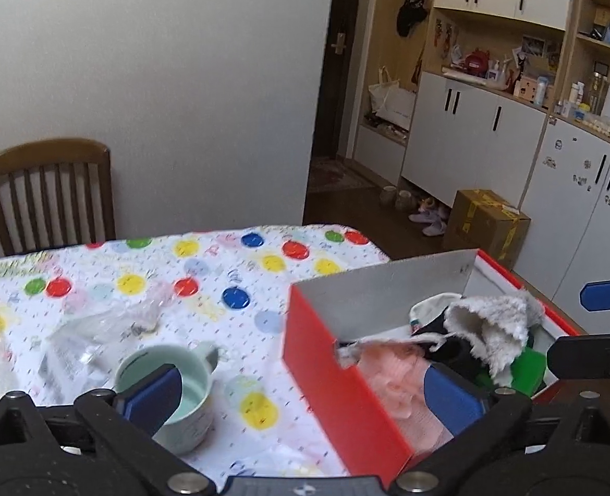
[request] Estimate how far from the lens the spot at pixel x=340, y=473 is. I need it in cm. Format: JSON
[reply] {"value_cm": 31.9}
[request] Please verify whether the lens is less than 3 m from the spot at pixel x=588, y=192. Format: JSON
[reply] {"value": true}
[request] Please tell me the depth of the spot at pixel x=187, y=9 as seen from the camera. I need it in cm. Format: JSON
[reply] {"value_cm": 99.0}
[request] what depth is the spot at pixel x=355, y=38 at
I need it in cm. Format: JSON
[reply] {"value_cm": 287.0}
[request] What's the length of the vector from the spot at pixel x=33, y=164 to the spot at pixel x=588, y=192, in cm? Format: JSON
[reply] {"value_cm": 226.9}
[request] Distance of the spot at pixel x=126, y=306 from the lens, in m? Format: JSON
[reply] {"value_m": 0.475}
